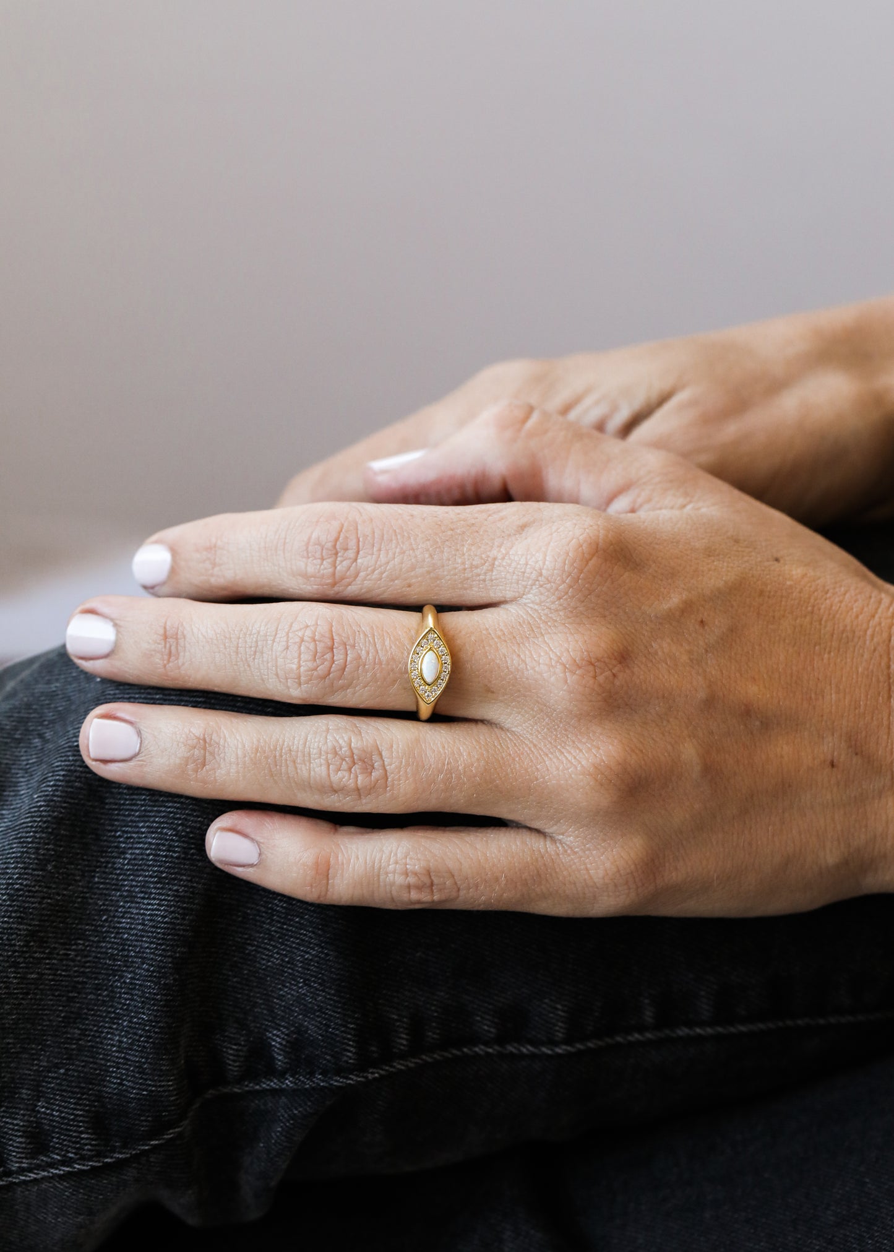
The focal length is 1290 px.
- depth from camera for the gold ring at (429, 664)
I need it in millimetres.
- Estimated at 212 mm.
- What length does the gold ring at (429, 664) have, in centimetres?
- Maybe 1.9 cm.
